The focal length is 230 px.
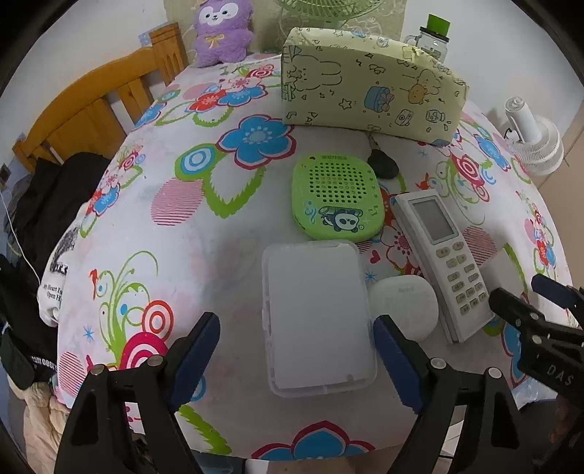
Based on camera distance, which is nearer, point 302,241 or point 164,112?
point 302,241

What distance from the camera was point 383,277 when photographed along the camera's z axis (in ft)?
0.494

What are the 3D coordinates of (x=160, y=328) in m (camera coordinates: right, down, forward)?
(-0.097, 0.054, 0.135)

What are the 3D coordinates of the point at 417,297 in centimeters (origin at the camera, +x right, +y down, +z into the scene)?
(7.7, 2.7, 12.5)

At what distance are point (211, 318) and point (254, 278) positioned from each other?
5.4cm

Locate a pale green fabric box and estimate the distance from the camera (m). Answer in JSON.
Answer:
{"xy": [368, 97], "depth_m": 0.173}

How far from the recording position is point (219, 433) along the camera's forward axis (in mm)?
106

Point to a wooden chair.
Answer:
[94,109]

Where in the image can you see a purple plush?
(222, 30)

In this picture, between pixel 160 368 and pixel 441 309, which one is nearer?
pixel 160 368

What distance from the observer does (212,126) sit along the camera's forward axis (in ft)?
0.741

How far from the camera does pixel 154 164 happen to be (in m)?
0.203

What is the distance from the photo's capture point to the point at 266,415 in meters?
0.113

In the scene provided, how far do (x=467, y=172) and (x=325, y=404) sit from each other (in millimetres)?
288

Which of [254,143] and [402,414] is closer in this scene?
[402,414]

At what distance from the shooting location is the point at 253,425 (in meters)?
0.110

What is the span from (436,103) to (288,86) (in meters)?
0.156

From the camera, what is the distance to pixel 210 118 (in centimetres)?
23.6

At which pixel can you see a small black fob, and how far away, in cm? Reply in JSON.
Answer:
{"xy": [382, 164], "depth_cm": 19.1}

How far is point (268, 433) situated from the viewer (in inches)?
4.24

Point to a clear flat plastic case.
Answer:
(315, 314)

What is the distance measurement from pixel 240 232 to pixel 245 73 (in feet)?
1.149

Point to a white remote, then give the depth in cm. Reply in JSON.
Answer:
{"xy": [444, 259], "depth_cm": 13.5}
